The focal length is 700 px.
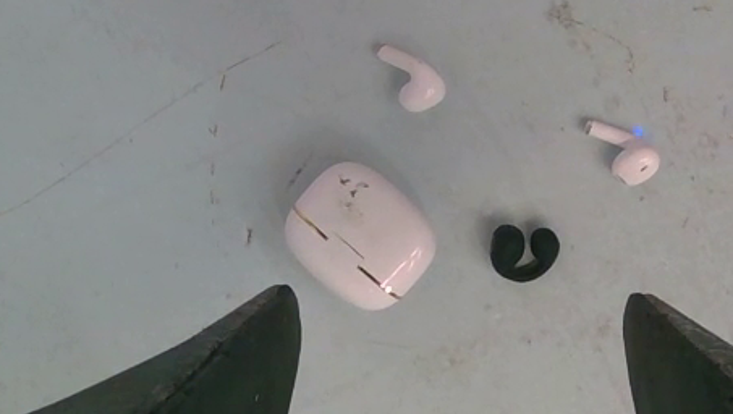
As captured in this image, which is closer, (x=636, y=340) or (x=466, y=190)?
(x=636, y=340)

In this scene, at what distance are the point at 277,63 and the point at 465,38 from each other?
7.6cm

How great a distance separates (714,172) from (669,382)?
177 millimetres

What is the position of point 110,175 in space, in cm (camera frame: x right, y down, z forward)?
(-10.1, -1.2, 29.7)

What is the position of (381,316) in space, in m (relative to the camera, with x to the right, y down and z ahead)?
(0.007, 0.044, 0.279)

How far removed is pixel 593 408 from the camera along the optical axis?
266mm

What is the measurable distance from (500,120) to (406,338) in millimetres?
95

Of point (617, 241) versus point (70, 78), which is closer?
point (617, 241)

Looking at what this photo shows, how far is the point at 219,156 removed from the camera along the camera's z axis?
290 mm

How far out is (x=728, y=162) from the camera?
259 mm

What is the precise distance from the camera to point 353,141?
0.925ft

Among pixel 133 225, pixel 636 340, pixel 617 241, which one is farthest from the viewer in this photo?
pixel 133 225

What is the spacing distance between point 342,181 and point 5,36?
0.154 meters

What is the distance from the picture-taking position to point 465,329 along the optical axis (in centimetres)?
27.4

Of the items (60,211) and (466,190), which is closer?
(466,190)

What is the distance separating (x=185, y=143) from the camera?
0.293 metres

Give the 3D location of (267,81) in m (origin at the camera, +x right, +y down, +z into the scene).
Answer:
(-0.038, -0.050, 0.287)

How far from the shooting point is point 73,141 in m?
0.300

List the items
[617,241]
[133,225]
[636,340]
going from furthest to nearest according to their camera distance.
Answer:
[133,225] → [617,241] → [636,340]

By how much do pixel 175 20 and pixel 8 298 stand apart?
5.18 inches

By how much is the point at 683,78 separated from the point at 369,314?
15.6 centimetres

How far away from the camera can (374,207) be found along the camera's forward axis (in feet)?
0.845

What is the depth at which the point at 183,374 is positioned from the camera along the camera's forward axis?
103 millimetres
